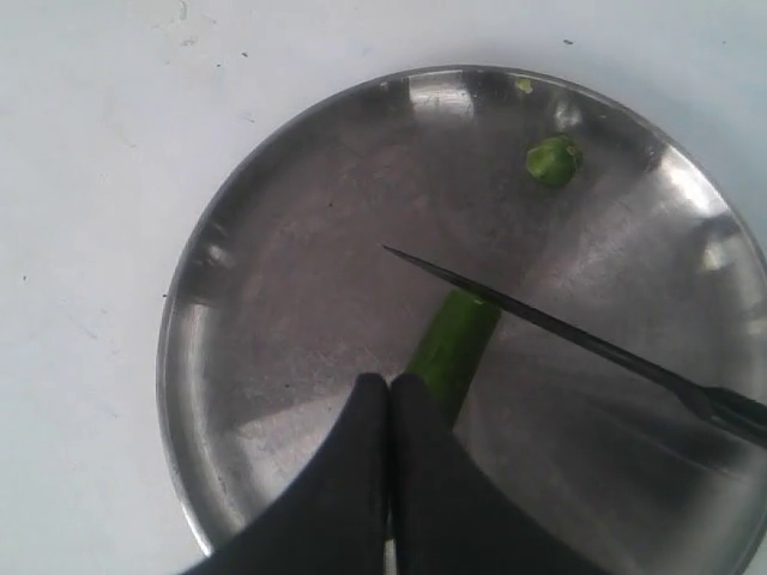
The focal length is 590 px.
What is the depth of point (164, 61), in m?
0.30
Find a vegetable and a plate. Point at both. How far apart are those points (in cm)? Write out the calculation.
Vegetable: at (446, 358), depth ≈ 24.8 cm
Plate: at (289, 300), depth ≈ 26.6 cm
Offset across the image ≈ 7.3 cm
Depth offset = 26.6 − 24.8 = 1.8 cm
Total distance = √(offset across the image² + depth offset²) = √(7.3² + 1.8²) = 7.5 cm
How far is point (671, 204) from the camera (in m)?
0.27
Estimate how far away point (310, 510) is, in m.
0.07
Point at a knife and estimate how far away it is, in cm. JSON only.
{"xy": [728, 410], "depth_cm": 24.5}
